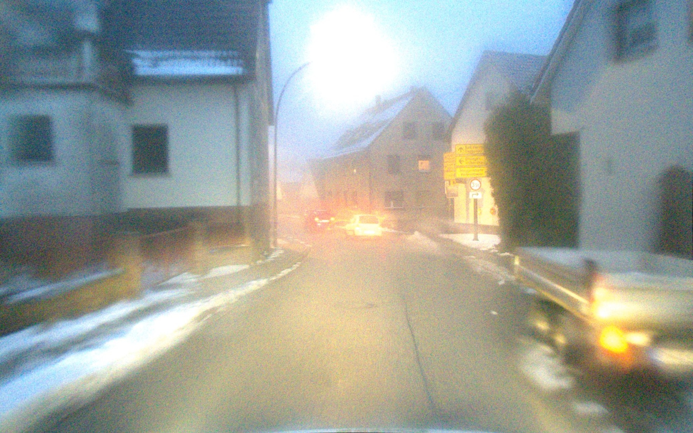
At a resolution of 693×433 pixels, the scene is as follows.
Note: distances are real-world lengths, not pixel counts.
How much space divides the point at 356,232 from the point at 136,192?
18.4 metres

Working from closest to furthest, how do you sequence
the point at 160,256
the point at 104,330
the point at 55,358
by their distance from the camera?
1. the point at 55,358
2. the point at 104,330
3. the point at 160,256

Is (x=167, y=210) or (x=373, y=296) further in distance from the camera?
(x=167, y=210)

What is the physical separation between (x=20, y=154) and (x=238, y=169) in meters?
5.04

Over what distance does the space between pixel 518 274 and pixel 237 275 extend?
717cm

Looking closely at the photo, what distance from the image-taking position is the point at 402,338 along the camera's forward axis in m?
7.27

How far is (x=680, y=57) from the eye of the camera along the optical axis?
450 inches

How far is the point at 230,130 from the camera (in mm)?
15301

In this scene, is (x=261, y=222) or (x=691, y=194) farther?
(x=261, y=222)

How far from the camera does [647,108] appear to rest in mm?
12256

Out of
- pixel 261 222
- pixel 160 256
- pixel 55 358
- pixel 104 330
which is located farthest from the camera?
pixel 261 222

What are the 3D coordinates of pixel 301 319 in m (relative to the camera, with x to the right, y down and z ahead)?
(-0.73, 1.46, 8.37)

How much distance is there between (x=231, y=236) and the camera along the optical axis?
50.2 ft

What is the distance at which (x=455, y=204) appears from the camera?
34614 millimetres

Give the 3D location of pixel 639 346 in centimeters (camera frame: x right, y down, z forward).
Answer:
(247, 109, 500)

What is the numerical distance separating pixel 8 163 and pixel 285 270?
6.52 metres

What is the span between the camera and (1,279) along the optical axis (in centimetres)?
628

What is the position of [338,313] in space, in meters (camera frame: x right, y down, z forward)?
(-0.22, 1.46, 8.88)

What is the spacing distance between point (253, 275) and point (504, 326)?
7077 mm

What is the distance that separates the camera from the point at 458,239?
3000 centimetres

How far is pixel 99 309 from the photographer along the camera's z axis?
318 inches

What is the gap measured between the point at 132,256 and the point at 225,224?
241 inches

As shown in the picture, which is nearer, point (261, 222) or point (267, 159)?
point (261, 222)
